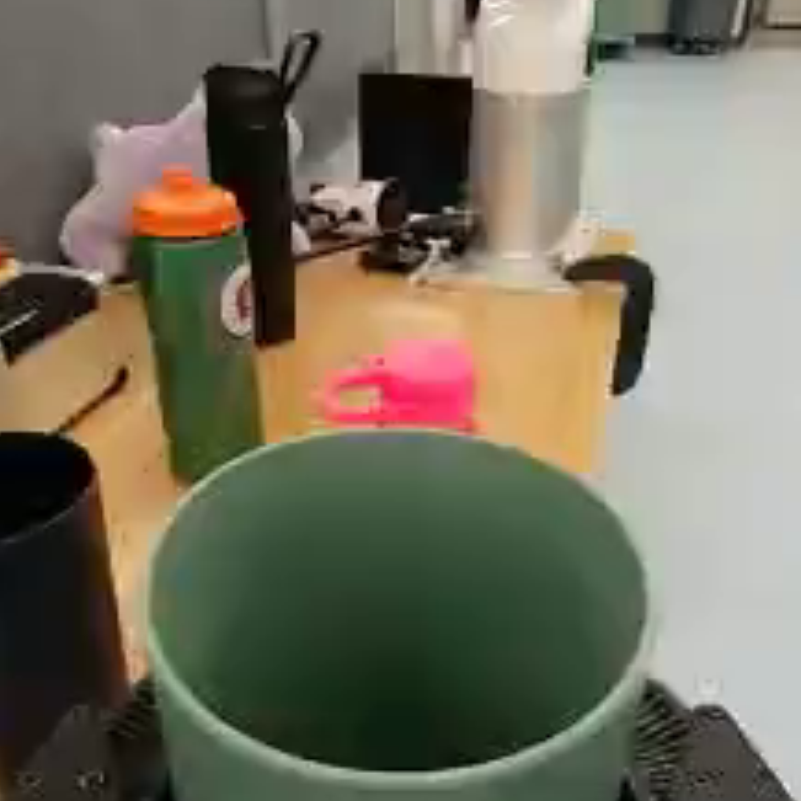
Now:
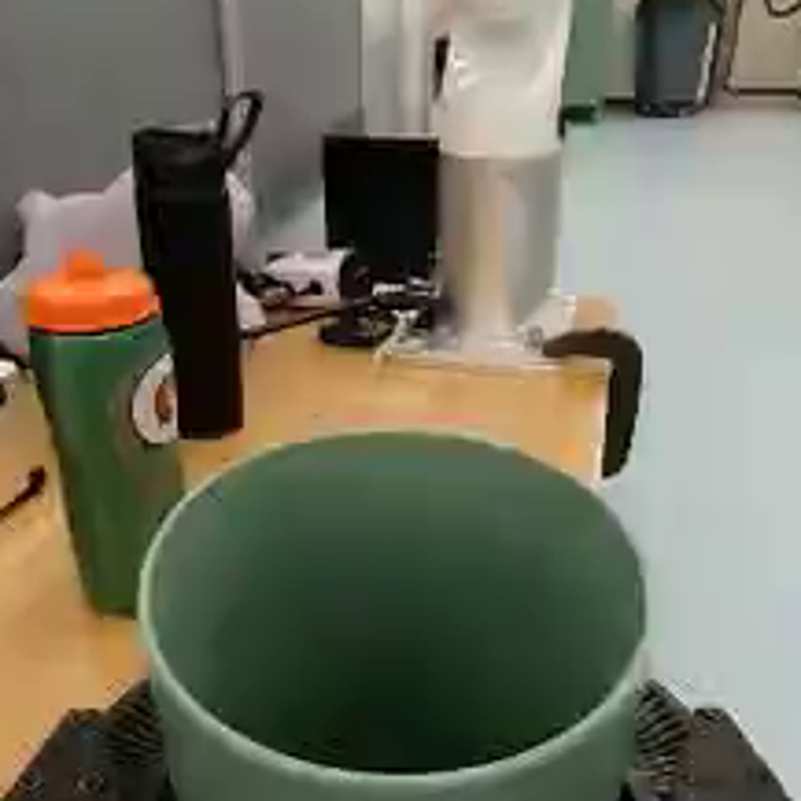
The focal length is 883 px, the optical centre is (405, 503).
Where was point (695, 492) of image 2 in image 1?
[709, 414]
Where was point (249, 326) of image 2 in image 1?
[297, 251]
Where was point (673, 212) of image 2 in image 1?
[701, 152]
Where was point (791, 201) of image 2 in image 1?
out of view
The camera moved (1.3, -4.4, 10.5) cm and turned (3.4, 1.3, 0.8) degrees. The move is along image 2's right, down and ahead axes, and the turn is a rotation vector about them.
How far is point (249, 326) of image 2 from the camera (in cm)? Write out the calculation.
Match in image 1: (297, 251)
Lens distortion: small
With the camera's turn undone = (297, 251) rotated by (-3.4, -1.3, -0.8) degrees = (275, 308)
Disparity in x = 275 - 249 = 26 px
Pixels from centre = 275 - 405 = -130 px
Depth = (focal length * move right - pixels from centre * move ahead) / disparity = (883 * 1.3 - (-130) * 10.5) / 26 = (1147.9 - (-1365)) / 26 = 2512.9 / 26 = 96.7 cm
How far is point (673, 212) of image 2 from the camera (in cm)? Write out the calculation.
Match in image 1: (701, 152)
Lens distortion: small
With the camera's turn undone = (701, 152) rotated by (-3.4, -1.3, -0.8) degrees = (668, 210)
Disparity in x = 668 - 673 = -5 px, too small to triangulate
Depth by eye: about 459.3 cm
